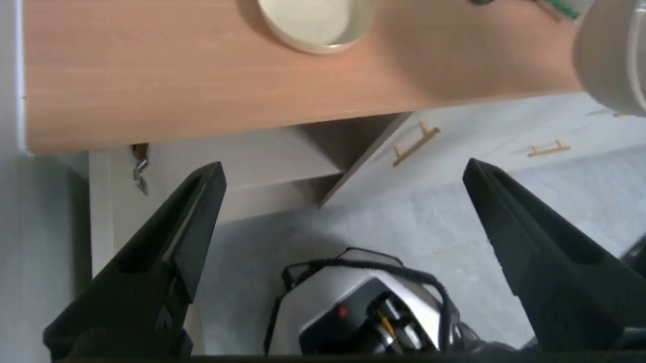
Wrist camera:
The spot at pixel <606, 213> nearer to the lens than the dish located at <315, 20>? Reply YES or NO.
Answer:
NO
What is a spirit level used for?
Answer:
It is used to check whether a surface is level or upright.
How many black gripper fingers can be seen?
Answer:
There are two black gripper fingers.
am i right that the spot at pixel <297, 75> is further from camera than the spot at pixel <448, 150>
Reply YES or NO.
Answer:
NO
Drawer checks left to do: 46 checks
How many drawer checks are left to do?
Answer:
There are 46 checks left to do.
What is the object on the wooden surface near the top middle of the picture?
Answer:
It is a round, cream-coloured dish.
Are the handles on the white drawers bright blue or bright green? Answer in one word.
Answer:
Gold.
